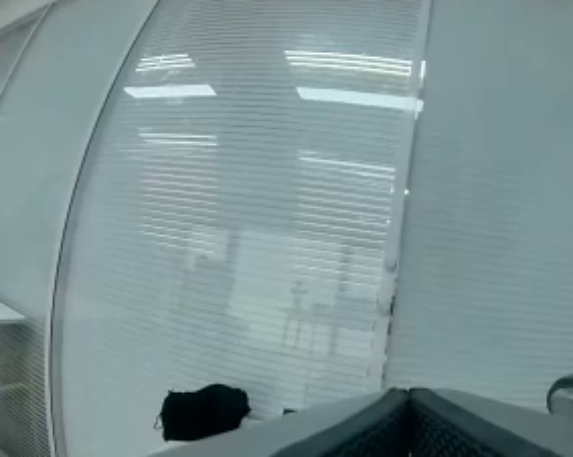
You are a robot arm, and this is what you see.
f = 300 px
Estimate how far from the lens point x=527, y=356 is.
53 cm
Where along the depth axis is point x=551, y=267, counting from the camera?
56 cm
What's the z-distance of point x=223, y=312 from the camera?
80 cm
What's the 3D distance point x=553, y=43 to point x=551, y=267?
78 cm
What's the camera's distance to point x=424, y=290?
65 cm
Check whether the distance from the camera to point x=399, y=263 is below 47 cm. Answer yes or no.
No
